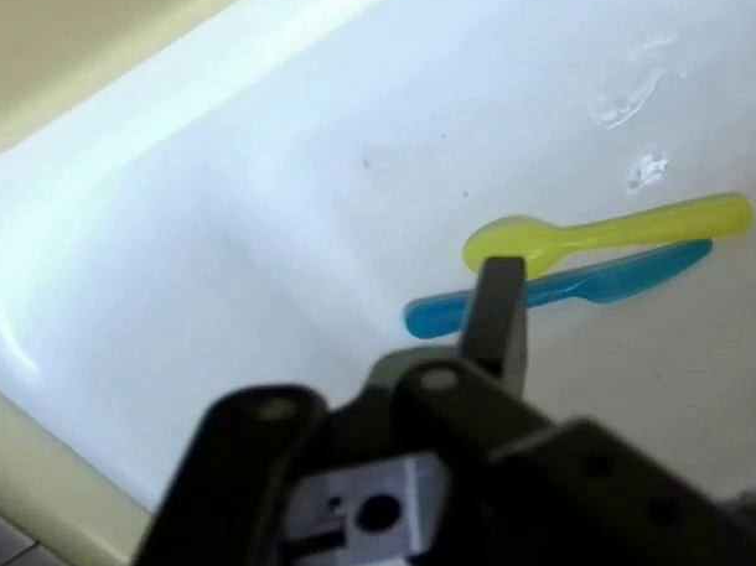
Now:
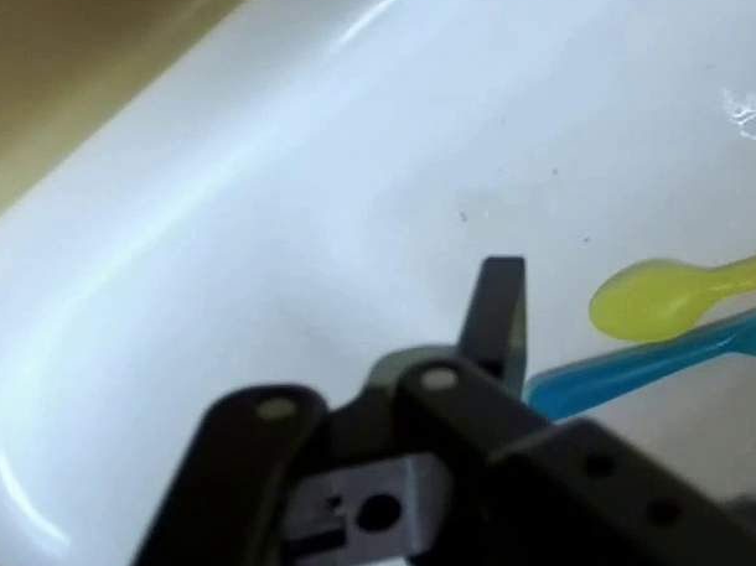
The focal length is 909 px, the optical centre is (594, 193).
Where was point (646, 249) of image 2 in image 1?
[513, 206]
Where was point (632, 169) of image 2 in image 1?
[507, 141]
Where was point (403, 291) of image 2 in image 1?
[310, 221]
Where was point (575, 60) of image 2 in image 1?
[469, 49]
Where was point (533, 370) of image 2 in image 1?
[412, 297]
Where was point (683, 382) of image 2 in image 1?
[534, 317]
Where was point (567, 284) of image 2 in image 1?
[445, 228]
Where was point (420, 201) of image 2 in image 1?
[331, 148]
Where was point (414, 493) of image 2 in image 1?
on the gripper
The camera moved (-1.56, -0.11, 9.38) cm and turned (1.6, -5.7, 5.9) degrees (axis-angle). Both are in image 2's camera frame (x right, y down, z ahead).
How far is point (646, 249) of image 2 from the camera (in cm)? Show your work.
Match in image 1: (513, 206)
Lens distortion: small
Without the rotation = (513, 206) rotated by (-1.6, 5.7, -5.9) degrees = (607, 235)
Disparity in x = 607 - 646 = -39 px
Pixels from centre = 607 - 594 = 13 px
Depth = (focal length * move right - pixels from centre * move ahead) / disparity = (909 * (-1.56) - 13 * 9.38) / (-39) = (-1418.04 - 121.94) / (-39) = -1539.98 / (-39) = 39.5 cm
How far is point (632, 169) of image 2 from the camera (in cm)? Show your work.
Match in image 1: (507, 141)
Lens distortion: small
Without the rotation = (507, 141) rotated by (-1.6, 5.7, -5.9) degrees = (594, 171)
Disparity in x = 594 - 632 = -38 px
Pixels from centre = 594 - 594 = 0 px
Depth = (focal length * move right - pixels from centre * move ahead) / disparity = (909 * (-1.56) - 0 * 9.38) / (-38) = (-1418.04 - 0) / (-38) = -1418.04 / (-38) = 37.3 cm
